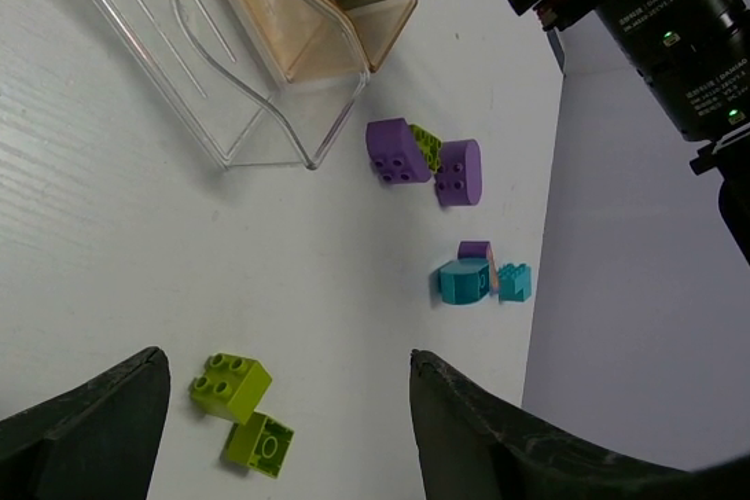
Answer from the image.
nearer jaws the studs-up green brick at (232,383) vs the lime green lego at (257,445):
the studs-up green brick
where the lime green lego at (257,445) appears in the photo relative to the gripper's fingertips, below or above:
below
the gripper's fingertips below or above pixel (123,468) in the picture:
above
